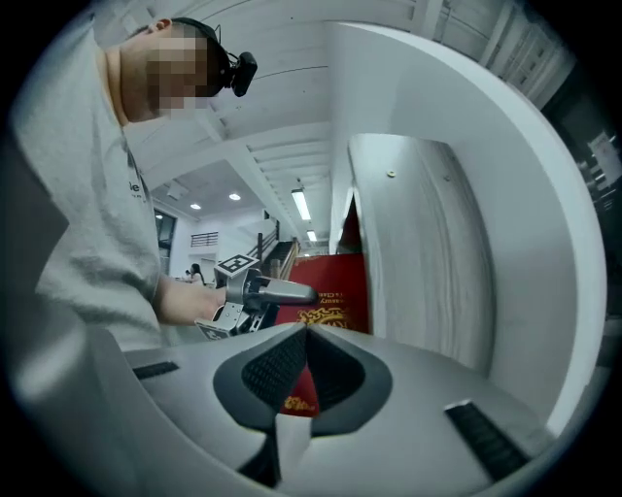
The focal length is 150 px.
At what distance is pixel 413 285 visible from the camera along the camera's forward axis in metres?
0.089

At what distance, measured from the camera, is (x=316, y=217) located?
4.006 m

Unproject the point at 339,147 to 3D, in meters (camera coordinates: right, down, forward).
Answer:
(0.220, -0.765, 0.963)

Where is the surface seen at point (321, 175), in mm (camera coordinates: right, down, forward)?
(182, -1236, 2312)

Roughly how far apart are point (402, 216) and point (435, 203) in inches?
1.45

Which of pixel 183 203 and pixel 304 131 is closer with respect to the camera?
pixel 304 131

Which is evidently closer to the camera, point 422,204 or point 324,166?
point 422,204

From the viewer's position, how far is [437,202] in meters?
0.097

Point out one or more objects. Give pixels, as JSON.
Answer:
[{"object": "white wall", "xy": [525, 223]}, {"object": "book", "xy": [335, 292]}]

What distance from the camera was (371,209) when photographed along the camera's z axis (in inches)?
4.14

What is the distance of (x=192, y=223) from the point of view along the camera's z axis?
24.780 feet

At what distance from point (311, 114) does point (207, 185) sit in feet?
20.326

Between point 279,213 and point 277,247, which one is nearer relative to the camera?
point 279,213

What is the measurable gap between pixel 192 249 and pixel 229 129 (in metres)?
8.657

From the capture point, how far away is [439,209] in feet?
0.314

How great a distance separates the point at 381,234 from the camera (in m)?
0.100

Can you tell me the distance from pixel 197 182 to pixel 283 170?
5.365 m

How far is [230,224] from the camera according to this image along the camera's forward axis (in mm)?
7370
